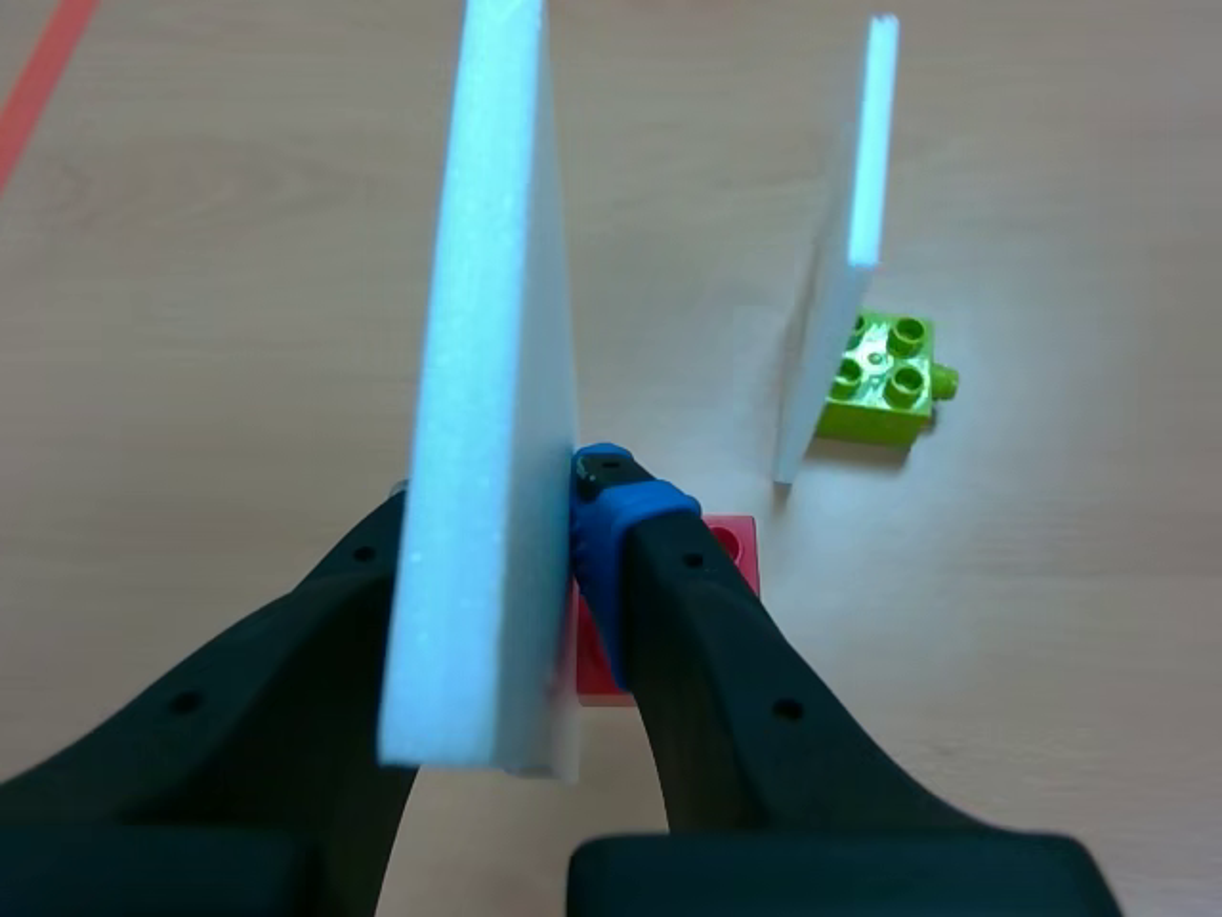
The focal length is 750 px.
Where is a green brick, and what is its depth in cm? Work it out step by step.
Position in the image: (888, 383)
Endpoints: (873, 444), (919, 320)
Size in the image = √((919 − 873)² + (444 − 320)²) = 132 px
Real size ≈ 3.8 cm
Distance = focal length × real size / size in the image = 750 × 3.8 / 132 = 21.6 cm
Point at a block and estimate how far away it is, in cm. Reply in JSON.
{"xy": [592, 667], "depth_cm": 12.7}
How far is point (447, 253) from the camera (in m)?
0.073
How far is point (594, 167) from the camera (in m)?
0.285
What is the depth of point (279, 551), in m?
0.227
